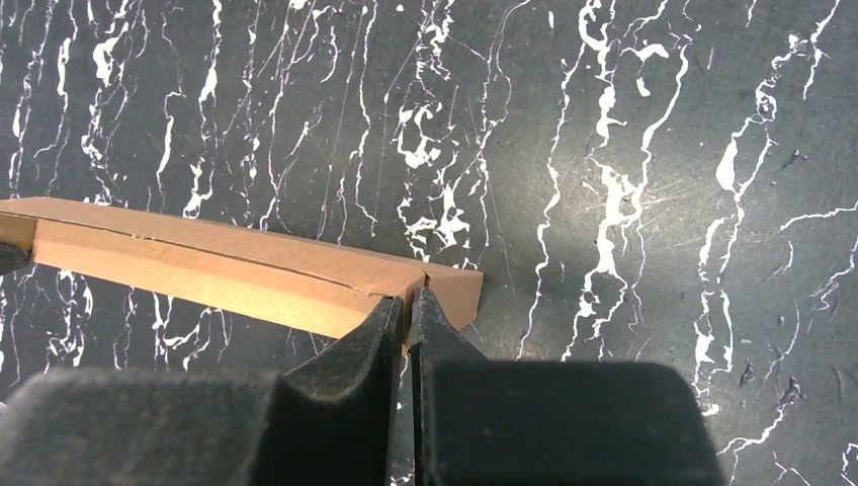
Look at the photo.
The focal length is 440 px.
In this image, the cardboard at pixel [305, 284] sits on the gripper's left.
